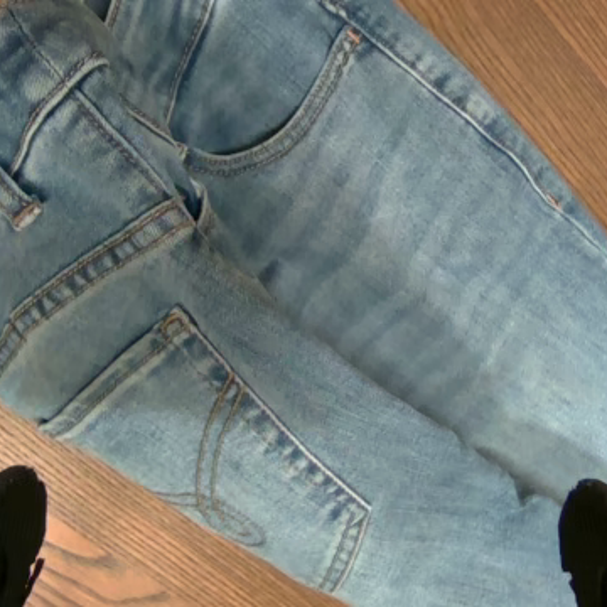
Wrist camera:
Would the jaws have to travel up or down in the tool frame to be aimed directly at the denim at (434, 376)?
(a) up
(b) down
b
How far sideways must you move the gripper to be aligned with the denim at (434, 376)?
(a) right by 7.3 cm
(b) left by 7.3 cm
a
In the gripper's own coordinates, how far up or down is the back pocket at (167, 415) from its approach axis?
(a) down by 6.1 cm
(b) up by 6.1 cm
a
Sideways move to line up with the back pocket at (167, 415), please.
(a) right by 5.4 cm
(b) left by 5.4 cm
b
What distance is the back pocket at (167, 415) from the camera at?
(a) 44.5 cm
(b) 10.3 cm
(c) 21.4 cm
c
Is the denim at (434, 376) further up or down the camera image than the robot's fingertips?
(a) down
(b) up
b
